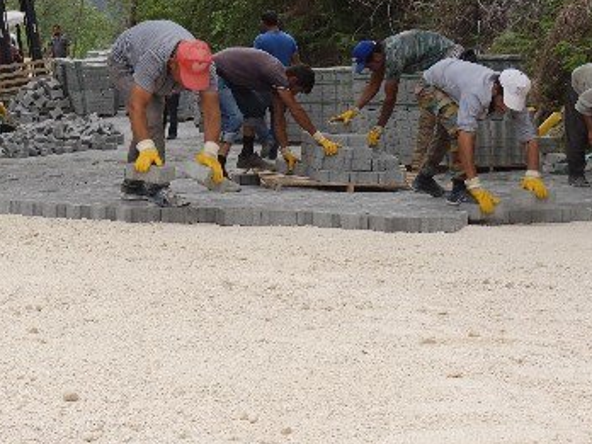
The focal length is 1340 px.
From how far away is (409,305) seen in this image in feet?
21.1

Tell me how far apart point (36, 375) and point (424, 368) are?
1462mm

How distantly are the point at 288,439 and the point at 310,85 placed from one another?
7919 mm

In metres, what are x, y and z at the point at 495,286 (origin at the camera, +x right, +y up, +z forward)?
(1.01, -0.33, 7.00)

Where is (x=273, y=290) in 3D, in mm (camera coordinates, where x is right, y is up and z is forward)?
(-118, -339, 6736)

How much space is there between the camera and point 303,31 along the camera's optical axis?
2618 centimetres

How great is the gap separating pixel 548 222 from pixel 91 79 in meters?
14.2

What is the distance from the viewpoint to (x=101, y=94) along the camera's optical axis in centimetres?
2289

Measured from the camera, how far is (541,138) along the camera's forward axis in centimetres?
1419

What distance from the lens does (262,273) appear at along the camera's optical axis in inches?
284

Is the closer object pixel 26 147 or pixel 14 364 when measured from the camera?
pixel 14 364

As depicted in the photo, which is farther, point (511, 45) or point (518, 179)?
point (511, 45)

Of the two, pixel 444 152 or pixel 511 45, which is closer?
pixel 444 152

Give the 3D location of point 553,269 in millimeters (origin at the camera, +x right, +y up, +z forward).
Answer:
(1416, -260, 7592)

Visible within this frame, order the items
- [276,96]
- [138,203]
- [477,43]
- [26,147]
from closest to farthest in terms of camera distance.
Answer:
[138,203] → [276,96] → [26,147] → [477,43]

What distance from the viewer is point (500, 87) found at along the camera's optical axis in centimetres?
974

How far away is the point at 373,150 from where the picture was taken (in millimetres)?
11704

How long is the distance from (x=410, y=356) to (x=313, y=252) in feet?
8.72

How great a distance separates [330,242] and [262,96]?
13.0ft

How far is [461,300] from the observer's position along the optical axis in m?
6.60

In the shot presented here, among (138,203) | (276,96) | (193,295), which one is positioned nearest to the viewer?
(193,295)

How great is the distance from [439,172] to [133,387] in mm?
8073

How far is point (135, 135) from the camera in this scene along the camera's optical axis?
371 inches
